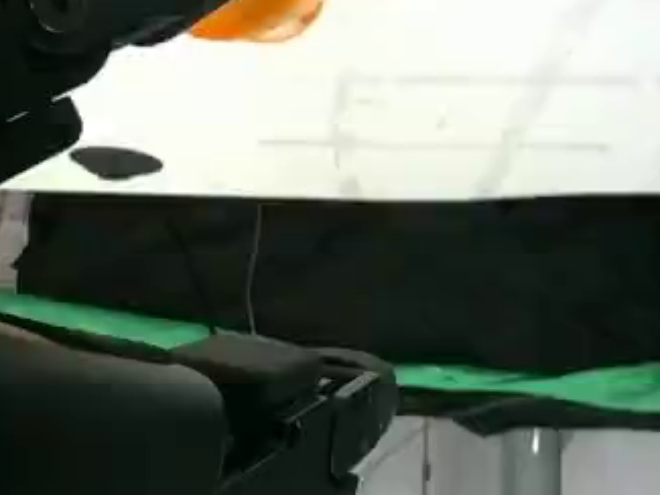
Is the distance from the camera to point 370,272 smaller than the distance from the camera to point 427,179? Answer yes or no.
no
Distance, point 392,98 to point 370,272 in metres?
0.448 m or so.
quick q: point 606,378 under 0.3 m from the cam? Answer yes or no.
no
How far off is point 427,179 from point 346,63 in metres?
It comes to 0.166 m.
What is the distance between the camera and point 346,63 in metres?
0.326 m or so.
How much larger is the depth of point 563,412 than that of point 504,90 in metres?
By about 0.597 m.
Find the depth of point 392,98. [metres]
Estimated at 0.361 m.
